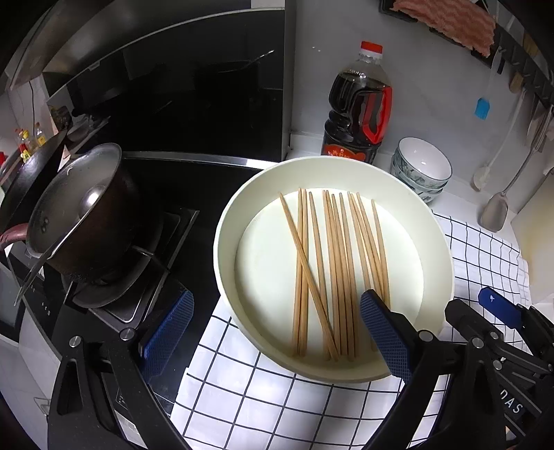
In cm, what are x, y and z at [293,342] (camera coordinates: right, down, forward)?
(1.7, 11.9, 20.5)

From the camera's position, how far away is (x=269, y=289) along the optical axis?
241 millimetres

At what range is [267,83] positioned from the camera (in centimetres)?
26.9

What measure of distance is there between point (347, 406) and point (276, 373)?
0.098m

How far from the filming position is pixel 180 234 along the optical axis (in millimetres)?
308

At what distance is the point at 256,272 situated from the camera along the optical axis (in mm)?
253

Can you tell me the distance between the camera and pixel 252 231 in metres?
0.285

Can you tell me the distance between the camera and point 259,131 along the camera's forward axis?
0.345 m

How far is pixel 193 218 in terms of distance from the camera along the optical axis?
0.328 meters

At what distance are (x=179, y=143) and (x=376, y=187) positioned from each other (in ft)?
1.318

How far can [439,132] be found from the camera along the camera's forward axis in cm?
30.1

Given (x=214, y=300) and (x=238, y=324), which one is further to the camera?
(x=214, y=300)

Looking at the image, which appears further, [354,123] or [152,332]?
[354,123]

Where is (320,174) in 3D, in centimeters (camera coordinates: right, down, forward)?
(6.7, -8.6, 31.3)

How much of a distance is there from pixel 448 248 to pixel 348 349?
7.08 inches

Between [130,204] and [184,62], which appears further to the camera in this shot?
[184,62]

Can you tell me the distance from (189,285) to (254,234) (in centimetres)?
11.5

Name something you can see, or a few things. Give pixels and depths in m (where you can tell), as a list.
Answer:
- round white tray (222, 242): 0.223 m
- pot (79, 210)
